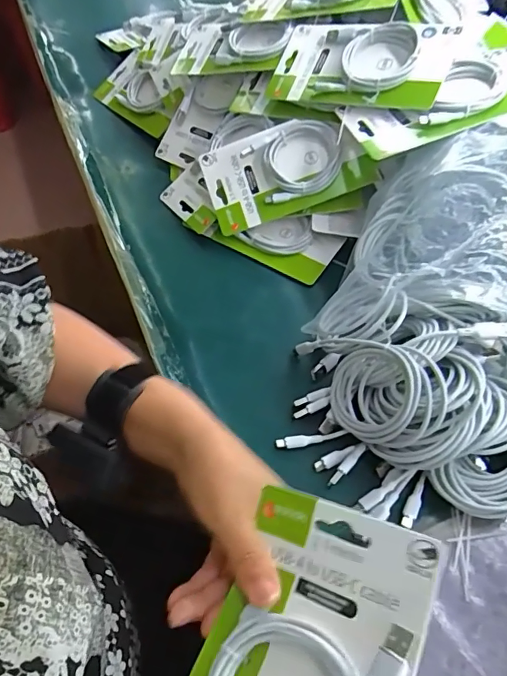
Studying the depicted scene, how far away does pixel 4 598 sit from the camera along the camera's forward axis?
190 mm

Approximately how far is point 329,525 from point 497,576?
0.188 meters

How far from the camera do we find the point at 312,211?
0.552 metres

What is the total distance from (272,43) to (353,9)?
91 millimetres

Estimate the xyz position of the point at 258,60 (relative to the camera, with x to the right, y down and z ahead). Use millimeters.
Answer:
(-2, -319, 586)

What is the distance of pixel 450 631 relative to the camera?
1.113 feet

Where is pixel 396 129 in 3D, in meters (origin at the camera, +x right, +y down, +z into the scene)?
(0.135, -0.202, 0.512)

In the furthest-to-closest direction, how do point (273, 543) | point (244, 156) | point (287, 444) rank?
point (244, 156)
point (287, 444)
point (273, 543)

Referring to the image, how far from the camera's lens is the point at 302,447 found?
413mm

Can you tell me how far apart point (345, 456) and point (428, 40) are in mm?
422

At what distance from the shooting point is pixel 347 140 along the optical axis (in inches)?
21.01

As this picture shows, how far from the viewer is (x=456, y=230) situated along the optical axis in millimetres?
437

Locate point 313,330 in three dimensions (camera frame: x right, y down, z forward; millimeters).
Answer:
(53, -3, 470)

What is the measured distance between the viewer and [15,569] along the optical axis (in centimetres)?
19.6

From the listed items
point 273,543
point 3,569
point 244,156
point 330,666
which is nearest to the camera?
point 3,569

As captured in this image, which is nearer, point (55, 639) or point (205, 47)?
point (55, 639)

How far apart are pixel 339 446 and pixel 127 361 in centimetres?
19.8

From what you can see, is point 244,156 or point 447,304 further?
point 244,156

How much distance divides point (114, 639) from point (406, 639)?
0.852ft

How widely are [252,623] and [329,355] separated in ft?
0.873

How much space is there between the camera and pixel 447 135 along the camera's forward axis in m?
0.489

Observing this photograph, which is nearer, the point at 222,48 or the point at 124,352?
the point at 124,352

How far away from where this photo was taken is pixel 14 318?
1.048 ft
